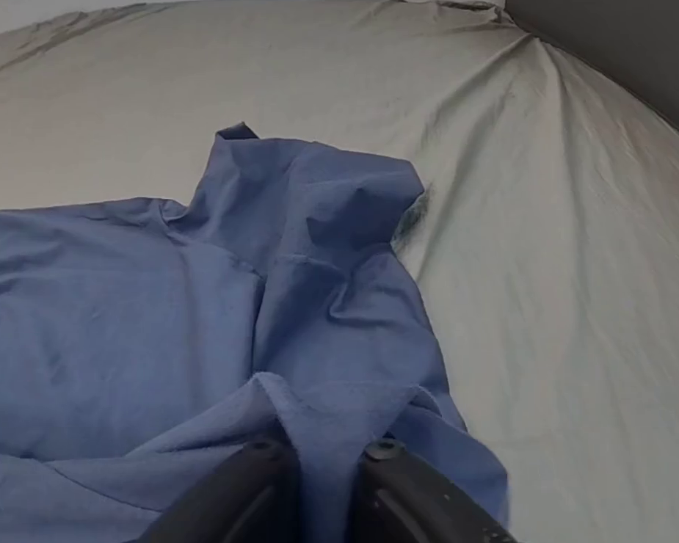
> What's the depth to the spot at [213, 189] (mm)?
Roughly 299 mm.
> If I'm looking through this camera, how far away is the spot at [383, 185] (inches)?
Roughly 10.7 in.
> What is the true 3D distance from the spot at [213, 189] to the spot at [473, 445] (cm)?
Roughly 24.4 cm.
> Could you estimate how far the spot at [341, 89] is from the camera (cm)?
Roughly 48.8 cm.
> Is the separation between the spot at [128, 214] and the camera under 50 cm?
Yes.
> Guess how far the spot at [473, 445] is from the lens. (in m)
Roughly 0.179 m.
